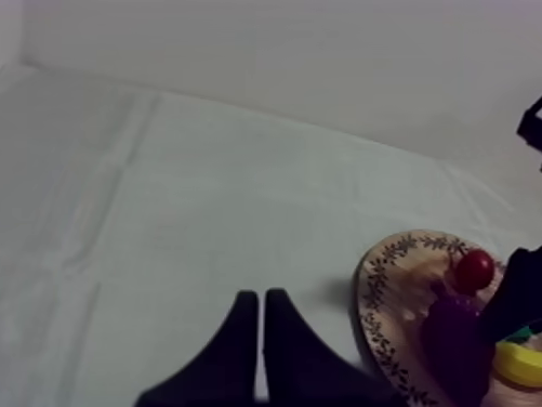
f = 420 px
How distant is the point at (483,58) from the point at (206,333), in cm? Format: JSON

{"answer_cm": 66.8}

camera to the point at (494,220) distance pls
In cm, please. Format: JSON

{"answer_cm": 64.5}

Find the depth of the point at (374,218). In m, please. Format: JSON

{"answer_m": 0.525}

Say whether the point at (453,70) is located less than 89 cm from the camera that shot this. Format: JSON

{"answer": true}

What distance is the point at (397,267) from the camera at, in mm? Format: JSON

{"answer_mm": 446}

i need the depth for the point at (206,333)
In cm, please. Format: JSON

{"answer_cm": 31.6}

